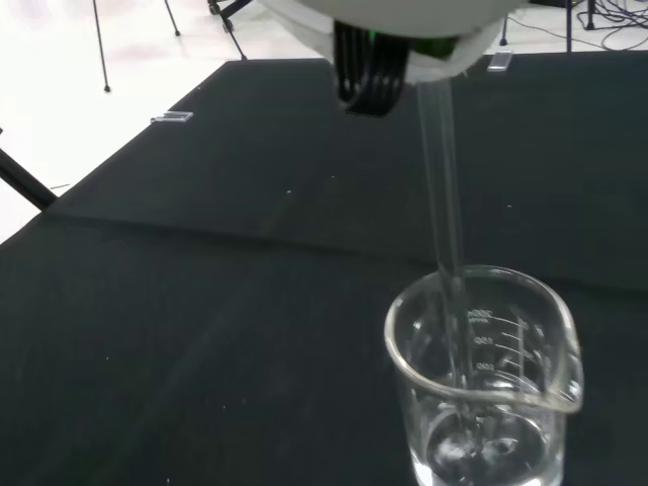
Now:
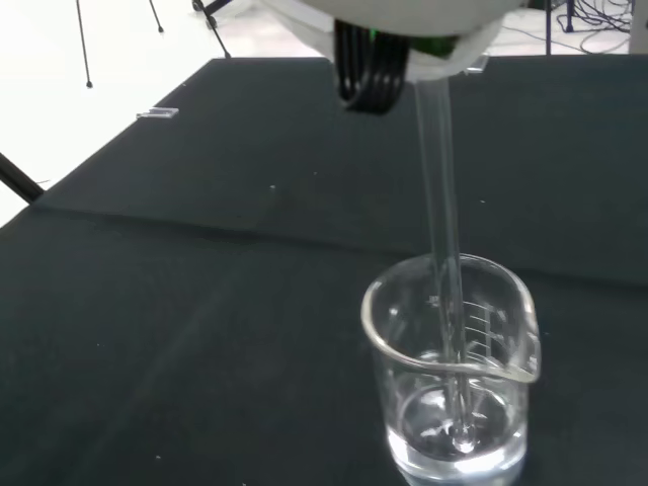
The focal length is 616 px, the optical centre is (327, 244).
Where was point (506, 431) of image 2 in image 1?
[542, 461]
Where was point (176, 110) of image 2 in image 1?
[191, 114]
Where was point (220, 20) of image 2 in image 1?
[236, 23]
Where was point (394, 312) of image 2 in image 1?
[418, 326]
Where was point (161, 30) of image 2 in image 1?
[178, 34]
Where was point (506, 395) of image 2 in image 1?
[542, 420]
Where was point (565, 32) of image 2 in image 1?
[586, 30]
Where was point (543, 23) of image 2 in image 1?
[563, 21]
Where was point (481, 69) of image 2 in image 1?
[504, 67]
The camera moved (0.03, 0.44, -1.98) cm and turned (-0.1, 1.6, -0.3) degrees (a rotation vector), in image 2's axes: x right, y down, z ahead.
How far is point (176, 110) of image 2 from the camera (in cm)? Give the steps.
Same point in image 1: (191, 114)
Lens distortion: small
Corrected for the turn = (191, 114) rotated by (0.1, -1.6, 0.3) degrees = (173, 111)
Shift in x = 173 - 176 = -3 px, too small to triangulate
Depth by eye: about 69.5 cm
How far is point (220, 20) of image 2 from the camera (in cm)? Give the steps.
Same point in image 1: (236, 23)
Lens distortion: small
Corrected for the turn = (236, 23) rotated by (0.1, -1.6, 0.3) degrees = (219, 20)
Shift in x = 219 - 220 = -1 px, too small to triangulate
Depth by eye: about 328.4 cm
